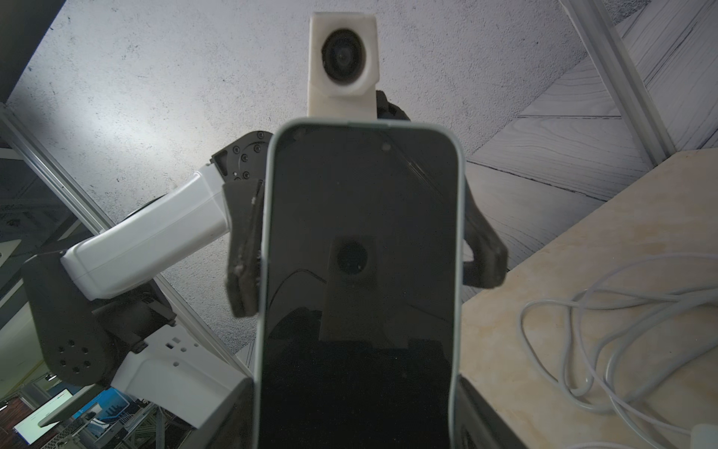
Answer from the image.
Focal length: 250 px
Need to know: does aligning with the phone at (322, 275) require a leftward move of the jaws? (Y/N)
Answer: Y
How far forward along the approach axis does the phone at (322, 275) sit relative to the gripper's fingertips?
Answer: 1.1 cm
